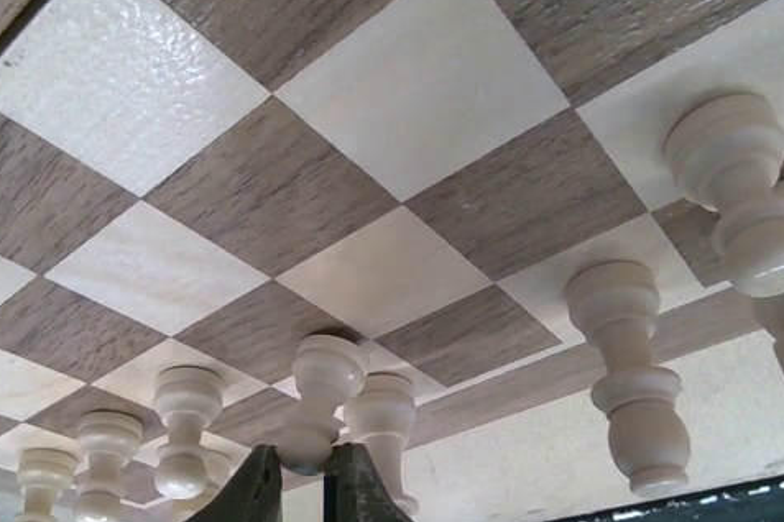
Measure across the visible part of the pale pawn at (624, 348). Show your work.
Actual size ≈ 4.3 cm
Edge pixels: (603, 263), (662, 495)
Size in pixels = sqrt((662 - 603)^2 + (495 - 263)^2) = 239 px
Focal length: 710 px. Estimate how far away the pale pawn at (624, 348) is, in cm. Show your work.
Depth = focal length * actual size / size in pixels = 710 * 4.3 / 239 = 12.8 cm
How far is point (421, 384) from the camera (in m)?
0.172
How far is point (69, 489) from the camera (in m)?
0.222
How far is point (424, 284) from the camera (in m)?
0.136
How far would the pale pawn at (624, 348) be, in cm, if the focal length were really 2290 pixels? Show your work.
Depth = focal length * actual size / size in pixels = 2290 * 4.3 / 239 = 41.2 cm
